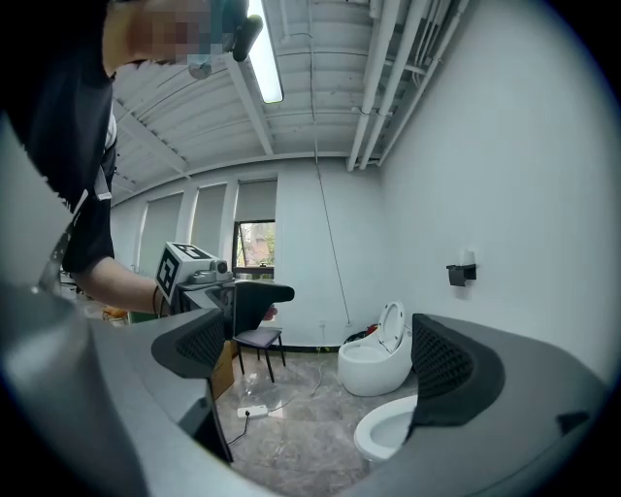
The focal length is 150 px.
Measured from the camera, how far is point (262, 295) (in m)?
0.225

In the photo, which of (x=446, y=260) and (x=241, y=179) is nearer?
(x=446, y=260)

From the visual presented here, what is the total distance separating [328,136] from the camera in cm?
185.2

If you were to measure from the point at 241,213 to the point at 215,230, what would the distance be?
21.23 inches

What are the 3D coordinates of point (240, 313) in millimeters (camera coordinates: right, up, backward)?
(-109, -110, -203)

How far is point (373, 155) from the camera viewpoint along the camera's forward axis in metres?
1.919

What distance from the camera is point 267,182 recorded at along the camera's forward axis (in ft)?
7.806

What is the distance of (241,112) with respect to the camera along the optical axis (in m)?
1.402

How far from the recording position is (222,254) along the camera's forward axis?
6.599 ft

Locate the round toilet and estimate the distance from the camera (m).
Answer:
(378, 360), 0.881 m

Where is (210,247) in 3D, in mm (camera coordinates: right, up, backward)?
(-1705, -84, -2224)

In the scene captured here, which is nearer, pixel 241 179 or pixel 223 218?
pixel 223 218

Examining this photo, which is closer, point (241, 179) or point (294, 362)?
point (294, 362)

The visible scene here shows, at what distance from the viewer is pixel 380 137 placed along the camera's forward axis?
178.3 cm

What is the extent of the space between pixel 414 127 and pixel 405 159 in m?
0.375

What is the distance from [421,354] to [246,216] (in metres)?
2.548

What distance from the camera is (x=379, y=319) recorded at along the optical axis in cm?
128.9

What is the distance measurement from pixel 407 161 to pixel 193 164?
3.424m
